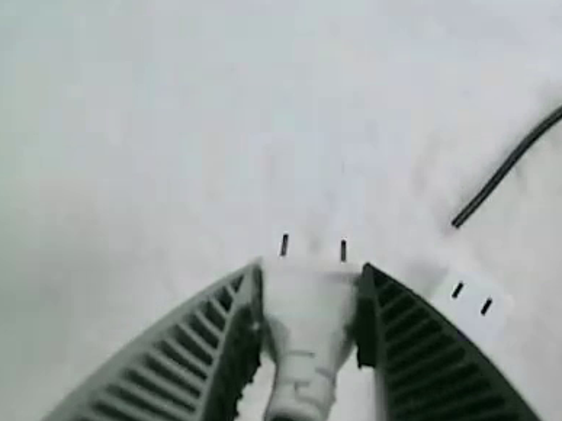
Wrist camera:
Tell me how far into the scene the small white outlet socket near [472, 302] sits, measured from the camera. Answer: 25.8 centimeters
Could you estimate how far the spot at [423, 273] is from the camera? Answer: 26.0 centimeters
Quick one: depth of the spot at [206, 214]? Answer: 27.3 centimeters
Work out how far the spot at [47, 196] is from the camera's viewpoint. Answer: 28.3 centimeters
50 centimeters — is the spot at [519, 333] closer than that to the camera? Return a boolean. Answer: true
